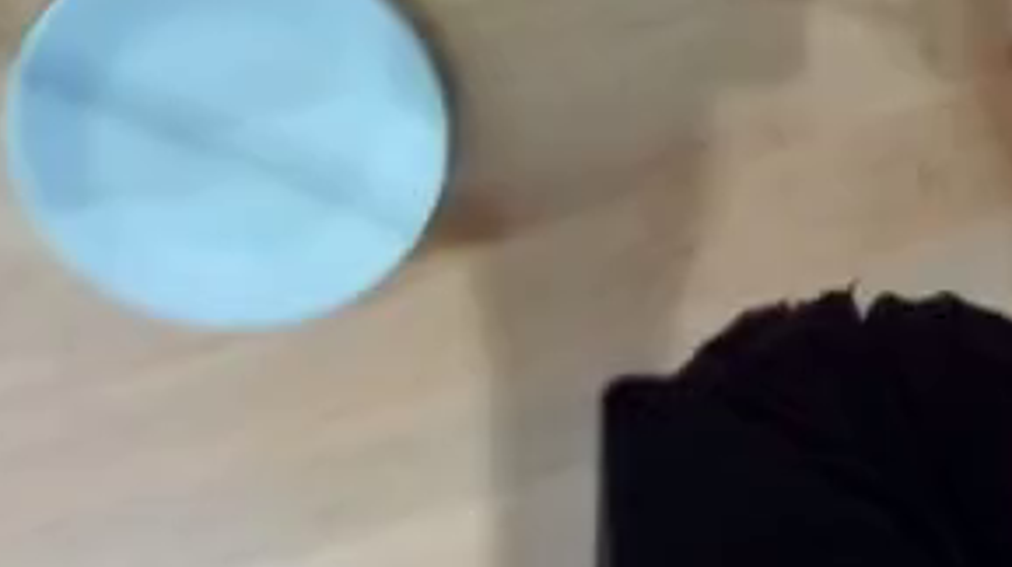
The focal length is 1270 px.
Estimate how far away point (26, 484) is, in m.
0.390
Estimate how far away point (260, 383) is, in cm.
38.8
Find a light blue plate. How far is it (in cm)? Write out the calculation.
Location: (225, 113)
Edges: (5, 129), (446, 129)
Span in the image = 446 - 5 = 441 px
Physical span ~ 11.5 cm
Distance = focal length * physical span / span in the image = 1270 * 11.5 / 441 = 33.1 cm
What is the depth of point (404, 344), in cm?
39.0
